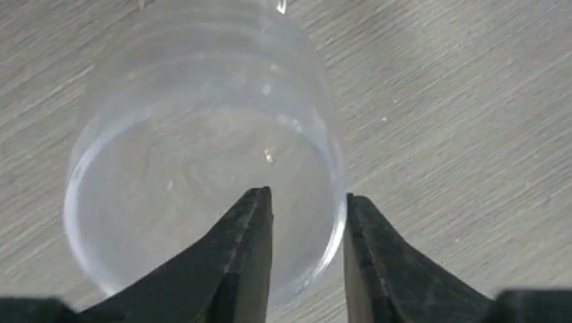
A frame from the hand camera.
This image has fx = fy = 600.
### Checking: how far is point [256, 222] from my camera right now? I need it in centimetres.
Roughly 12.3 centimetres.

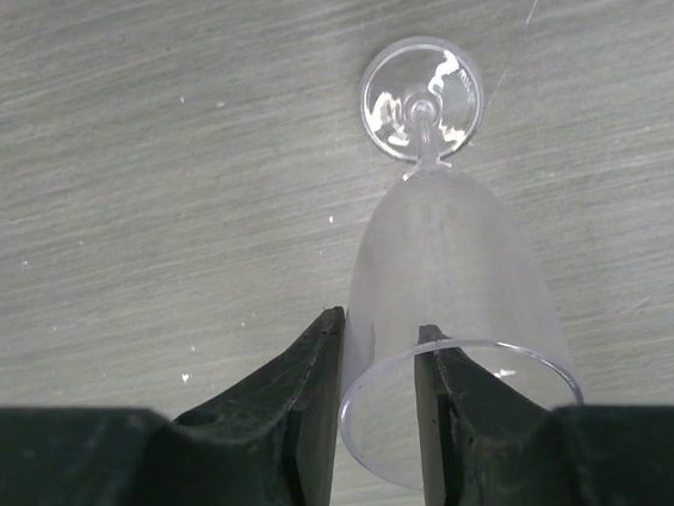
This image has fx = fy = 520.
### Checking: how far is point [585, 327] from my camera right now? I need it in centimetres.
Roughly 33.8 centimetres.

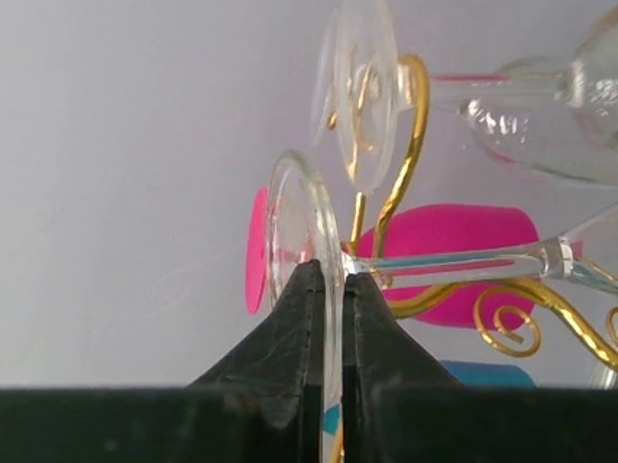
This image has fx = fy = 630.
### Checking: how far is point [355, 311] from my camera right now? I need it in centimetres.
Roughly 11.3 centimetres.

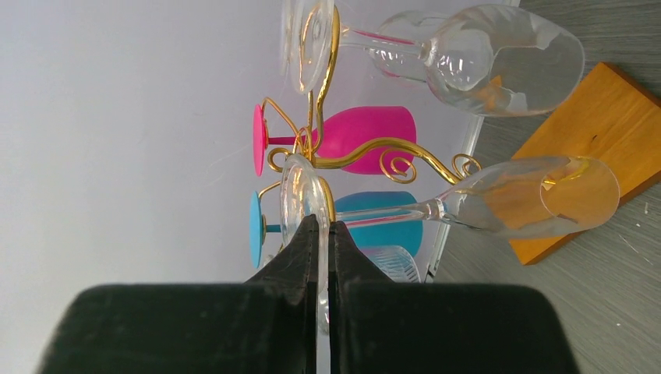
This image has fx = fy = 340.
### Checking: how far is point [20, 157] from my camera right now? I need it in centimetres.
Roughly 43.5 centimetres.

